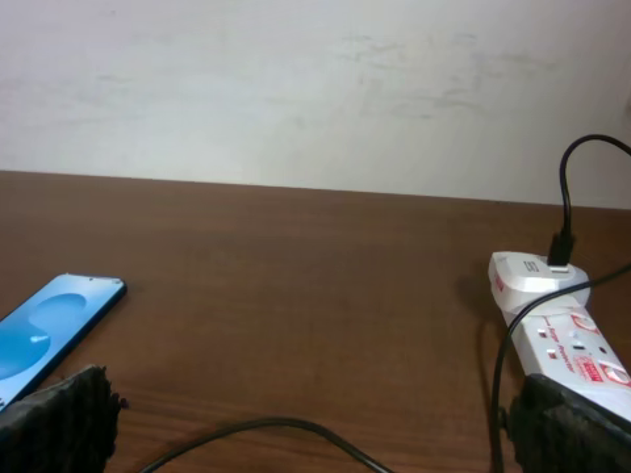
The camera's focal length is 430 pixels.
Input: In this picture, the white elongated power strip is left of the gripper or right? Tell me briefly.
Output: My answer: right.
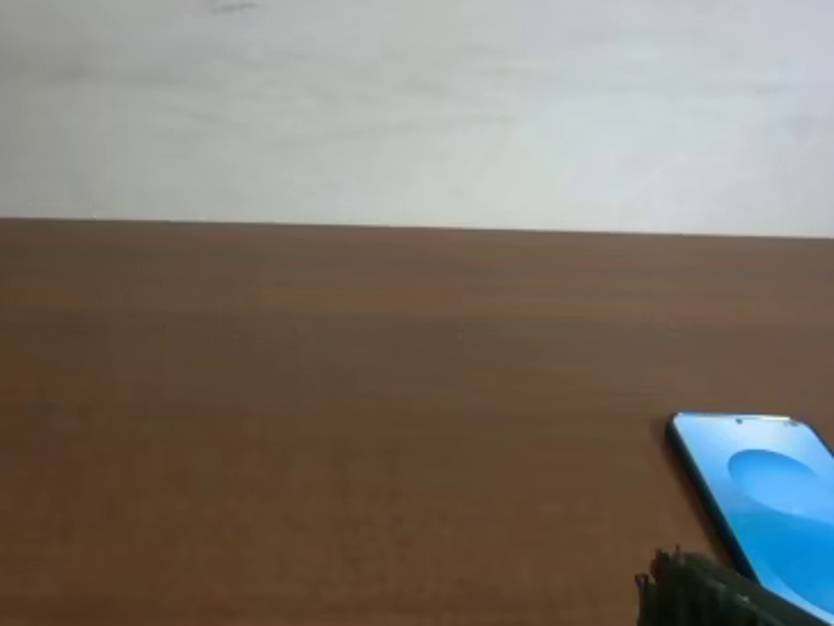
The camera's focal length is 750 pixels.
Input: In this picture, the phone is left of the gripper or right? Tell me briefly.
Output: My answer: right.
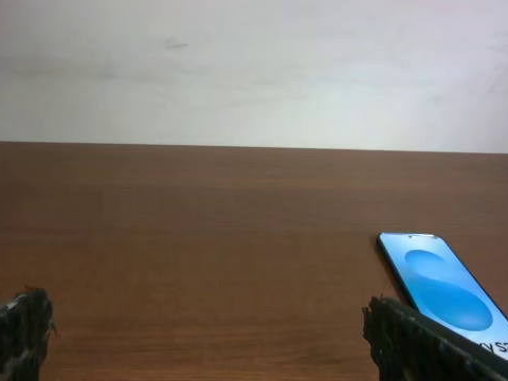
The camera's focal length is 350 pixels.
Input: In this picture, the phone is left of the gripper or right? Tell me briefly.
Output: My answer: right.
